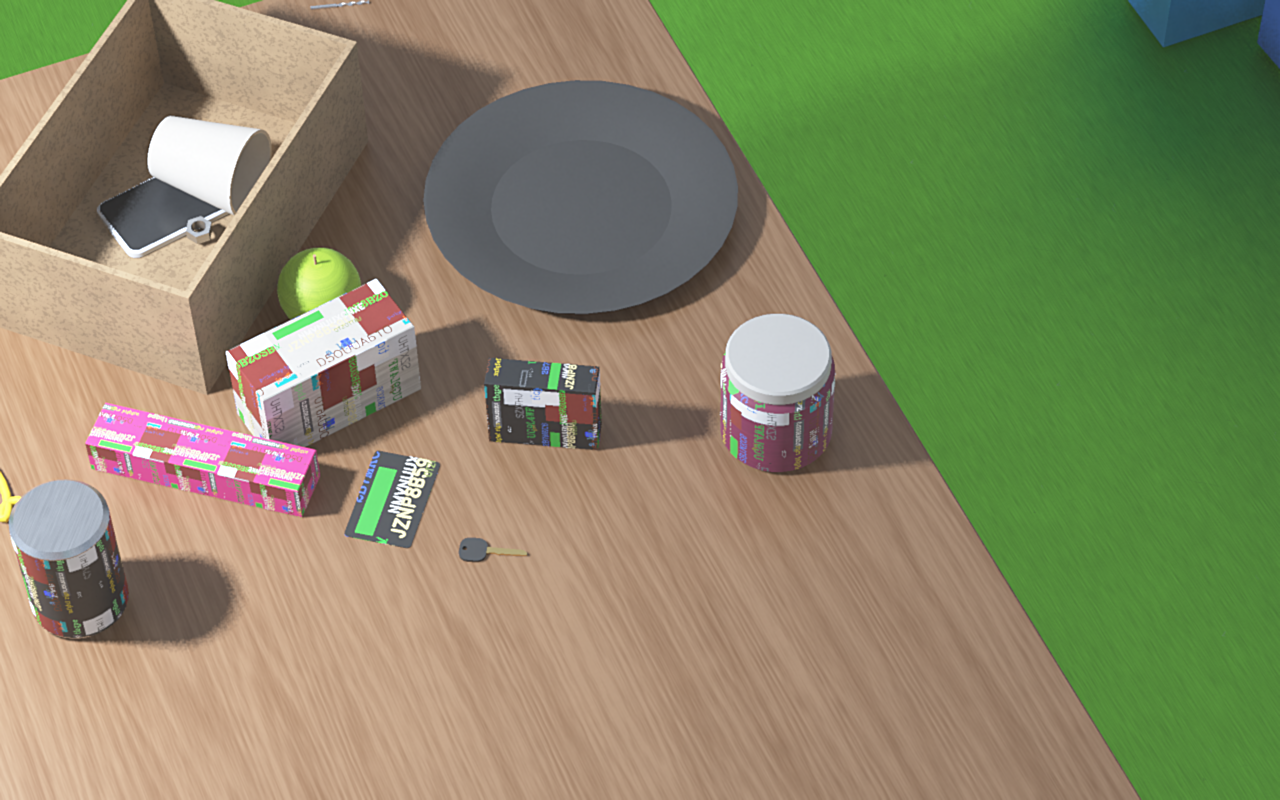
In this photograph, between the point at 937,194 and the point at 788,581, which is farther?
the point at 937,194

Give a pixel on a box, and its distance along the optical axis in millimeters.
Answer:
(543,403), 2460 millimeters

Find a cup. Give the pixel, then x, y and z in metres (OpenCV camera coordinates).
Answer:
(209, 159), at (-0.354, -0.198, 2.601)

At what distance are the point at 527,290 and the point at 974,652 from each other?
0.490 metres

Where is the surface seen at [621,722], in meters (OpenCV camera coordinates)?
(-0.014, 0.239, 2.341)

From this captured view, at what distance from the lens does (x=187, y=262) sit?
2625mm

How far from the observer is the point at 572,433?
97.85 inches

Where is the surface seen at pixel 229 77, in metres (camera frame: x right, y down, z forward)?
(-0.352, -0.277, 2.712)

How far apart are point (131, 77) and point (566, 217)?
39.3 cm

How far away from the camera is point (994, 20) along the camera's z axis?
3.771 meters

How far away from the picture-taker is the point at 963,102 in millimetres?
3688

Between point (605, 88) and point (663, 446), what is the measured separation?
0.379 m

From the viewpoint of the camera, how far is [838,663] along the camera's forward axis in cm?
237.1

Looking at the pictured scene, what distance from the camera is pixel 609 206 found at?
2655 mm

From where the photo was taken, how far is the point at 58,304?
8.289ft

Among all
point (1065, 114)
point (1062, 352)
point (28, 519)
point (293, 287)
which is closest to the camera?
point (28, 519)

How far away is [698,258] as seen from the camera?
260.0cm

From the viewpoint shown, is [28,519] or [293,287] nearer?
[28,519]

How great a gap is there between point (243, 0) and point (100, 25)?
0.173 metres
